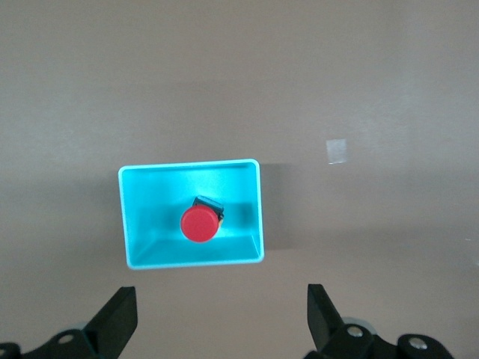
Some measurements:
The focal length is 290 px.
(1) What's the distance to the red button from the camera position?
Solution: 0.294 m.
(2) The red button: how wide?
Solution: 0.038 m.
